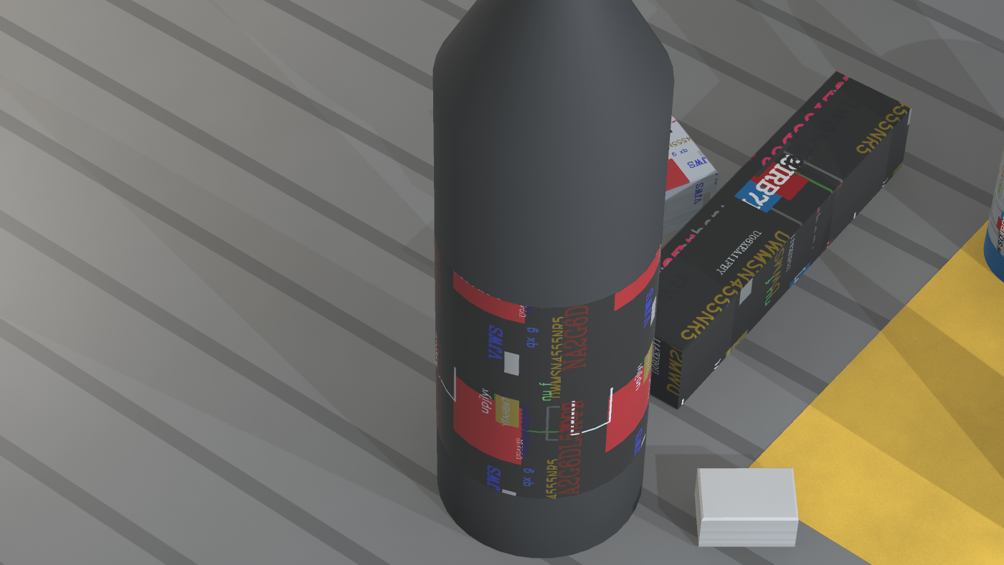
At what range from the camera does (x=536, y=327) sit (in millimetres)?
1013

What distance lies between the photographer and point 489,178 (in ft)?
3.16

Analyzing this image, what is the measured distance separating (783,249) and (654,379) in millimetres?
84

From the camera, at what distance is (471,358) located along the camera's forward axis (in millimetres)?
1042

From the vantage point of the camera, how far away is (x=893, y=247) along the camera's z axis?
124.2 centimetres

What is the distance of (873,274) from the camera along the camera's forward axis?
1.23 meters

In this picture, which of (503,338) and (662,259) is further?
(662,259)

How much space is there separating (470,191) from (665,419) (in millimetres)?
231

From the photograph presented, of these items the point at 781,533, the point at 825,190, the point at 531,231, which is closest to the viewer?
the point at 531,231

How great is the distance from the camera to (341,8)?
135.1cm

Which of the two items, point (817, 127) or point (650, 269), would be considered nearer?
point (650, 269)

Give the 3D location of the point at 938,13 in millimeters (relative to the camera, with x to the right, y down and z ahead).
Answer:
(220, -135, 1353)

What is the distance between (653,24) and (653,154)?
38.2cm

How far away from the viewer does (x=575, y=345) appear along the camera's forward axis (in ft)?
3.35

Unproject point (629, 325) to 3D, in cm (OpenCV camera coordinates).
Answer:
(4.9, 1.6, 103.1)

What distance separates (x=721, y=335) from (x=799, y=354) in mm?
43

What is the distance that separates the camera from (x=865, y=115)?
4.082ft

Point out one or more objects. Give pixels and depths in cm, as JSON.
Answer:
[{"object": "box", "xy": [770, 227], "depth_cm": 119.4}]
